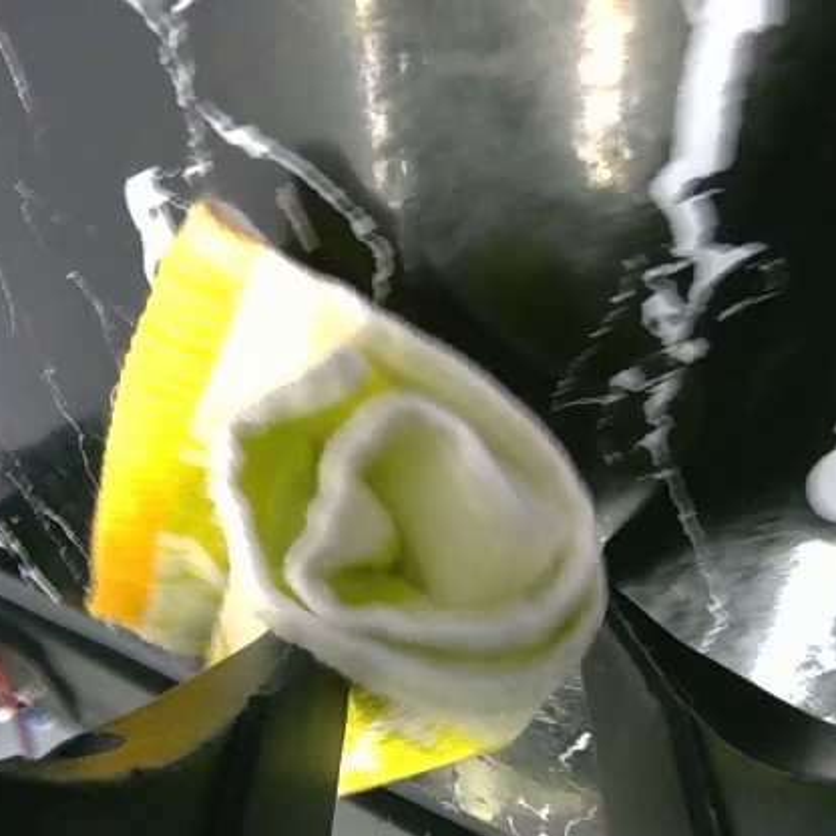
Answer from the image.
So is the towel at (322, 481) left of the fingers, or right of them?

Left, I think.

